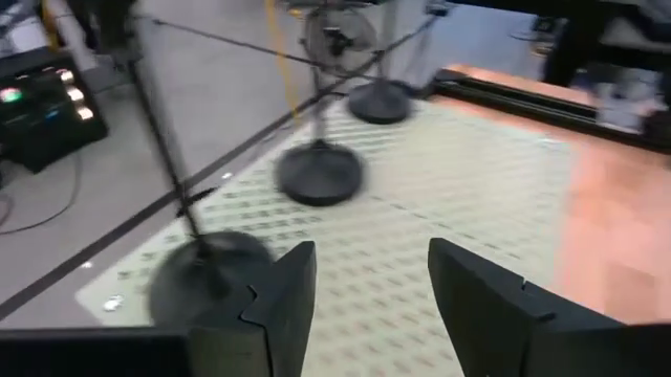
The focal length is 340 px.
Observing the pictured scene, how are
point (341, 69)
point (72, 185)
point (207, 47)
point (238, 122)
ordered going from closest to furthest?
point (72, 185)
point (238, 122)
point (341, 69)
point (207, 47)

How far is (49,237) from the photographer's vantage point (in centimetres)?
146.8

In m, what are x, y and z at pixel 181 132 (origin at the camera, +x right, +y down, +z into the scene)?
(-0.966, -0.366, 2.088)

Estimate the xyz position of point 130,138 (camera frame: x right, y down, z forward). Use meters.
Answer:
(-1.250, -0.319, 2.026)

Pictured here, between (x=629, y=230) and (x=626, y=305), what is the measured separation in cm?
11.9

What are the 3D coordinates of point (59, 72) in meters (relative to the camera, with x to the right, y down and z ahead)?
(-1.458, -0.622, 1.754)

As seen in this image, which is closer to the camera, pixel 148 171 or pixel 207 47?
pixel 148 171

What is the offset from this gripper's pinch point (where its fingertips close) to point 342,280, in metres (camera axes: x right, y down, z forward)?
(-0.006, 0.071, 0.238)

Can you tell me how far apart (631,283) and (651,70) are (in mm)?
653

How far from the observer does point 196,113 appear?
226.4 centimetres

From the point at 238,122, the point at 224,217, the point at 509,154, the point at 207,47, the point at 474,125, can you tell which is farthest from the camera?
the point at 207,47

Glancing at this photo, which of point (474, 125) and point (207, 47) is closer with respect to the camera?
point (474, 125)

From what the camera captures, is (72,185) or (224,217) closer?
(224,217)

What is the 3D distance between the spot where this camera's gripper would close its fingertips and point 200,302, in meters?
0.097

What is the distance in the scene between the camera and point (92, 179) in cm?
175.2

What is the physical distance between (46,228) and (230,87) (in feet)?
4.918

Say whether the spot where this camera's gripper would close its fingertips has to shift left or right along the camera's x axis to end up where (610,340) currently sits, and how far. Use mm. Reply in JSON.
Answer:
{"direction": "right", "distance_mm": 25}

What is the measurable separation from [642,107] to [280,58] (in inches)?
111.41

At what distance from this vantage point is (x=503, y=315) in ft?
0.217

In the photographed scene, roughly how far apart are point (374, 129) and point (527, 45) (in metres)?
3.733

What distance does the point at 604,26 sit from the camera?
75.5 cm

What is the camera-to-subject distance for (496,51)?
311.6 centimetres

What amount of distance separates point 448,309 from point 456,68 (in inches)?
30.16

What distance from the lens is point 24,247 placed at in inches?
56.02

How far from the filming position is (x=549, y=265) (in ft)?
1.194

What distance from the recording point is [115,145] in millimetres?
1977

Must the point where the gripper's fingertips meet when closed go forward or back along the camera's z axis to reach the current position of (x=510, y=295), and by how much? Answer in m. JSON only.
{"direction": "back", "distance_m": 0.042}
